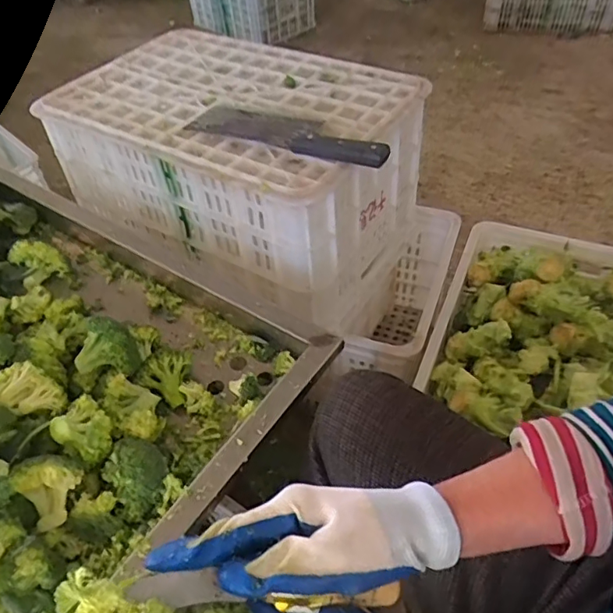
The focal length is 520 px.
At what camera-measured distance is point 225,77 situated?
85.7 cm

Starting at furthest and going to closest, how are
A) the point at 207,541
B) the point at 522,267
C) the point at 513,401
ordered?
the point at 522,267 → the point at 513,401 → the point at 207,541

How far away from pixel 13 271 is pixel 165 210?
9.10 inches

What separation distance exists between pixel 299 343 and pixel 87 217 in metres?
0.40

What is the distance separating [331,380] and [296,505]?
60.8 cm

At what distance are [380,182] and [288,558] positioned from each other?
574 millimetres

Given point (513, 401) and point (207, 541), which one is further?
point (513, 401)

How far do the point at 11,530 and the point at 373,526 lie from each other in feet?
1.03

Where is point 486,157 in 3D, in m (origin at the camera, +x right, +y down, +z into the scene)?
(0.591, -0.488, 1.711)

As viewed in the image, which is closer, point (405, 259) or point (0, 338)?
point (0, 338)

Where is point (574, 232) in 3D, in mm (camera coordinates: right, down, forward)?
(717, -199, 1393)

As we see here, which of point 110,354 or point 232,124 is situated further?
point 232,124

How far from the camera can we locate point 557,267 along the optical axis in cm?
80.4

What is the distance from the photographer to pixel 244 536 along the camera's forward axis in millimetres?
295

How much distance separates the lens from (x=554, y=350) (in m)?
0.75

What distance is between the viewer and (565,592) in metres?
0.38

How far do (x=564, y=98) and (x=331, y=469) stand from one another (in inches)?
76.24

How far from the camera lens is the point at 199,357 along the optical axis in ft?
2.08

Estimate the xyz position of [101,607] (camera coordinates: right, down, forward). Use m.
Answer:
(-0.101, 0.148, 0.256)

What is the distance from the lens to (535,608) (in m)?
0.39

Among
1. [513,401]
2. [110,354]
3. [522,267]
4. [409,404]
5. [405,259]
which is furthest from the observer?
[405,259]

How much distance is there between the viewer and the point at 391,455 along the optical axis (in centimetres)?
44.4

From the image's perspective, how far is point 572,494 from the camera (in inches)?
12.33
